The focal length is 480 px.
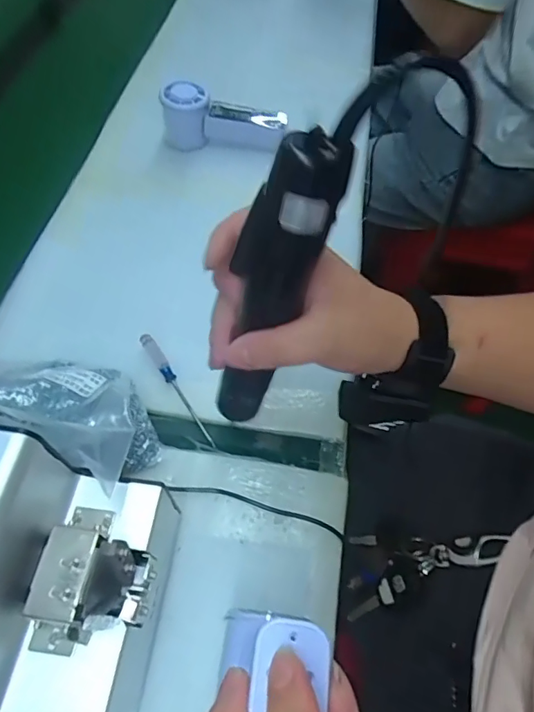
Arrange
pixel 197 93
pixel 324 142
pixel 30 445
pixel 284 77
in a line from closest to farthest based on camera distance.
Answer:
pixel 324 142 < pixel 30 445 < pixel 197 93 < pixel 284 77

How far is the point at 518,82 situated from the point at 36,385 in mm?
684

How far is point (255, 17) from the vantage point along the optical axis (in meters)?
0.93

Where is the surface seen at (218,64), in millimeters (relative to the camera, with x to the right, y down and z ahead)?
(-101, -611, 1003)

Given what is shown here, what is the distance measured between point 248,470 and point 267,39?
89.3 centimetres

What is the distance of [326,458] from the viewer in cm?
38.9

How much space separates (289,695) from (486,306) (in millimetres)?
277

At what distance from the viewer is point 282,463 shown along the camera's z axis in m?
0.39

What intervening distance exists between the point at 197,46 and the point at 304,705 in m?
1.14

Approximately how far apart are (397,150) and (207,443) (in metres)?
0.60

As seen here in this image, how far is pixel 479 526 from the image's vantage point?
1.305 feet

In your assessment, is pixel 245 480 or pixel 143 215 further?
pixel 143 215

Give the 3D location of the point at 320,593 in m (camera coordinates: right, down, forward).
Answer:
(0.038, 0.167, 0.338)

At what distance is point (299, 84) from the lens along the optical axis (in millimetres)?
970

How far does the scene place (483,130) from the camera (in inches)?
27.30

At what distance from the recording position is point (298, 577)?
34.3cm

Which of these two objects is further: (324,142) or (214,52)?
(214,52)

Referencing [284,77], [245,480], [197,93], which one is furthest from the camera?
[284,77]

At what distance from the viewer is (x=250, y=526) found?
35.8 cm

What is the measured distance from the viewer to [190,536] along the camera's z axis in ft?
1.16

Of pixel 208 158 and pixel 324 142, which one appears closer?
pixel 324 142

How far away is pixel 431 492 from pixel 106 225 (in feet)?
1.52

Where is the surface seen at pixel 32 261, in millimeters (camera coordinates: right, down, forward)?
(-275, -110, 565)
